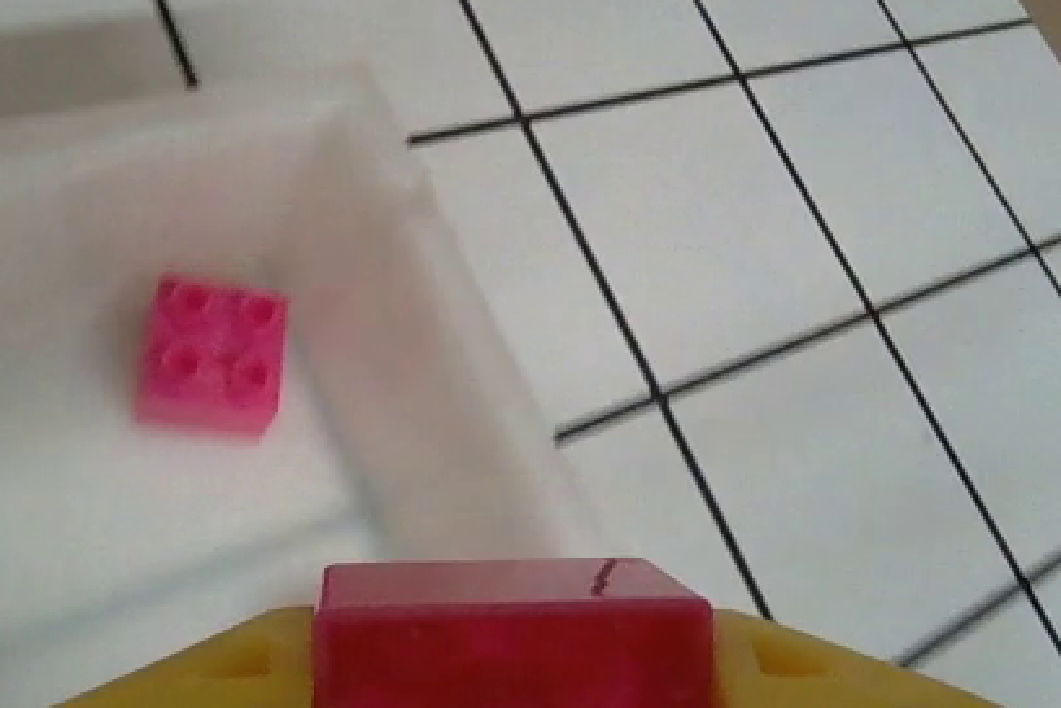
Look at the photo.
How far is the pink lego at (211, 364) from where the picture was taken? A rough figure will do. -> 24 cm.
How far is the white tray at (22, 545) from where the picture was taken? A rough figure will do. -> 23 cm.
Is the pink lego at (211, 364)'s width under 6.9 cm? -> Yes.
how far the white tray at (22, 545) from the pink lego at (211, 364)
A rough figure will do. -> 6 cm.
